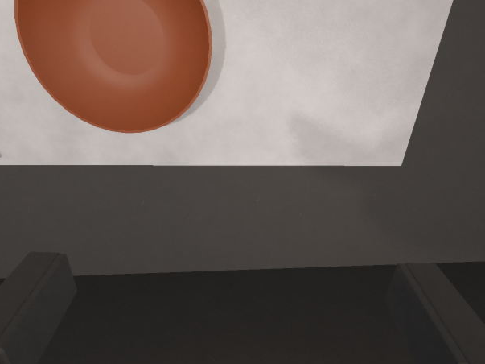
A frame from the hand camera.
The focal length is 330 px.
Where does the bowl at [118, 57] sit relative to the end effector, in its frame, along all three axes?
left 133 mm, up 9 mm and forward 328 mm

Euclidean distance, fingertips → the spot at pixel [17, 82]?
419 mm

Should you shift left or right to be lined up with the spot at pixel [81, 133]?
left

